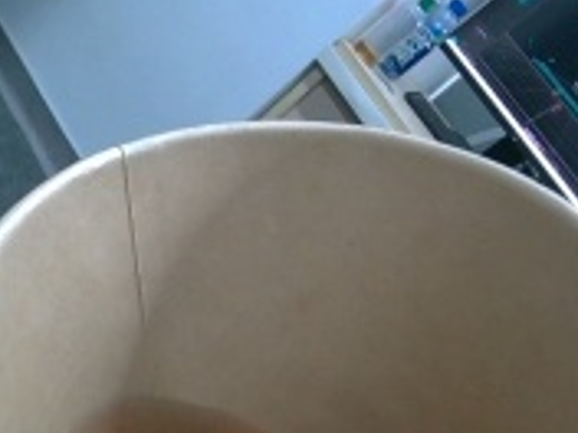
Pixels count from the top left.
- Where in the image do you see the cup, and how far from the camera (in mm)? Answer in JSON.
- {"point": [330, 385], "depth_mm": 124}
